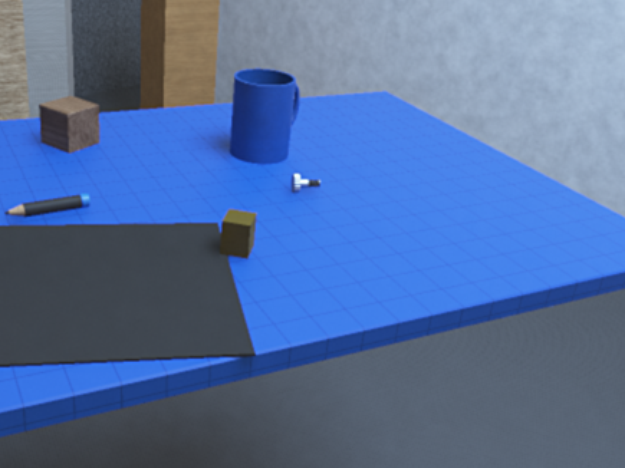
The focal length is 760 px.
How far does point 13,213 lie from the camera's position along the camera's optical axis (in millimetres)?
786

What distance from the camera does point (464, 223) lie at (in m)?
0.905

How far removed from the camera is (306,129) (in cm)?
113.8

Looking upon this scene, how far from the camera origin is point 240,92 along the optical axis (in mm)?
967

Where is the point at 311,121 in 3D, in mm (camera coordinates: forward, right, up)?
(1175, -4, 176)

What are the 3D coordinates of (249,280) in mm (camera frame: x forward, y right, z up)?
(735, -63, -45)

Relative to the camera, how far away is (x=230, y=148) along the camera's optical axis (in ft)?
3.341

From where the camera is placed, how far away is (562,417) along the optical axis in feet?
6.927

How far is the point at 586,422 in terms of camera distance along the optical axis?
210.3cm

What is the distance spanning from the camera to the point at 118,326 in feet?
2.093

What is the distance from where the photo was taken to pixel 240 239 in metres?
0.757

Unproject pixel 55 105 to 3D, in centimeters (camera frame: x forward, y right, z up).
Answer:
(96.1, -33.7, 16.9)
